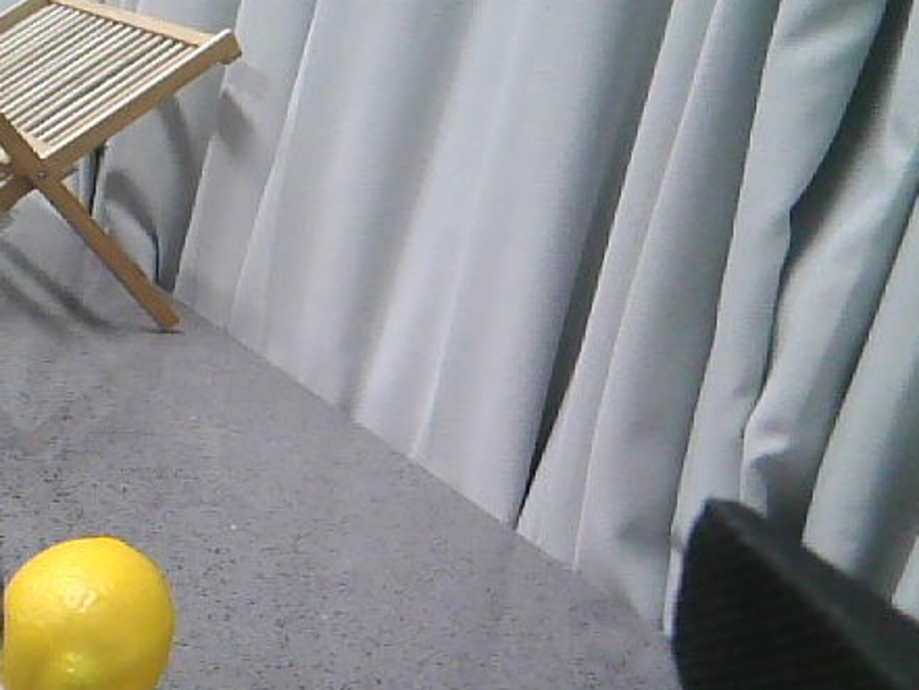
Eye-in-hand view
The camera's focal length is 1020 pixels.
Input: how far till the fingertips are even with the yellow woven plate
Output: I don't see any yellow woven plate in this image.
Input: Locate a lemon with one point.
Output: (84,634)
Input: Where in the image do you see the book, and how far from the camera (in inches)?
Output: I don't see a book.
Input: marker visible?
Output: No.
